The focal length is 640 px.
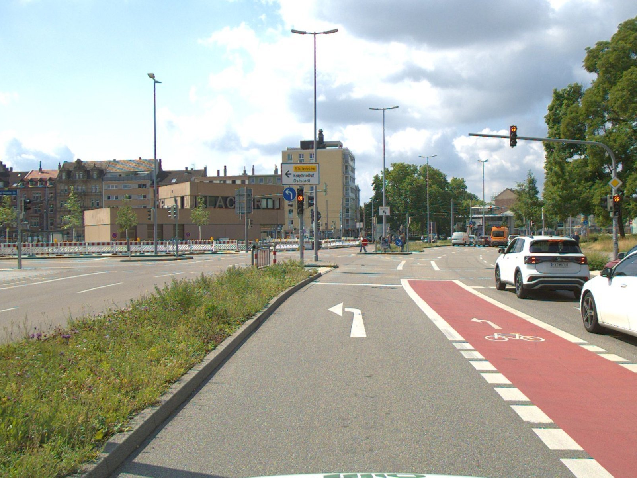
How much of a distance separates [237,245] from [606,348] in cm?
5681

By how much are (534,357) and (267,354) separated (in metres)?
3.44

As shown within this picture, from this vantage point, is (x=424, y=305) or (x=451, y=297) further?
(x=451, y=297)

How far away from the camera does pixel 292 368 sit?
24.4ft

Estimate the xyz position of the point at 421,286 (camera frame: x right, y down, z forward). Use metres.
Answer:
(3.14, 1.40, 19.65)

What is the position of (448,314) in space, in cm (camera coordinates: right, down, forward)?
(256, 143, 1263)

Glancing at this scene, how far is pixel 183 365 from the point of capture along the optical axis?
21.7ft

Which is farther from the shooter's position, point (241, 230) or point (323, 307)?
point (241, 230)

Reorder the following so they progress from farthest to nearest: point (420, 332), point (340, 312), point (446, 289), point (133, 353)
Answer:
point (446, 289), point (340, 312), point (420, 332), point (133, 353)

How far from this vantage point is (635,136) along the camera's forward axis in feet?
181

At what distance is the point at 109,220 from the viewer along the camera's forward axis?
69359 millimetres

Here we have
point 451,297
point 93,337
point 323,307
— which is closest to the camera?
point 93,337

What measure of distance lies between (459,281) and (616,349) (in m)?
13.4

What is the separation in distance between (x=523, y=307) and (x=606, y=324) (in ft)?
12.6

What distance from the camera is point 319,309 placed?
13.2 m

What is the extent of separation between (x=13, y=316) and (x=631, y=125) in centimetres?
5579

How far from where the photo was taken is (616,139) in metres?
55.6

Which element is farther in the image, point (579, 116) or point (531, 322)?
point (579, 116)

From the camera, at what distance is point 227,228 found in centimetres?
7725

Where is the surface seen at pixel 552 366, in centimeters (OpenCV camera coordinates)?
(279, 145, 758)

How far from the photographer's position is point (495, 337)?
32.5 ft

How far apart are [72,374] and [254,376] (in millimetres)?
1941

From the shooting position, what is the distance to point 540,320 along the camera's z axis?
38.6 feet
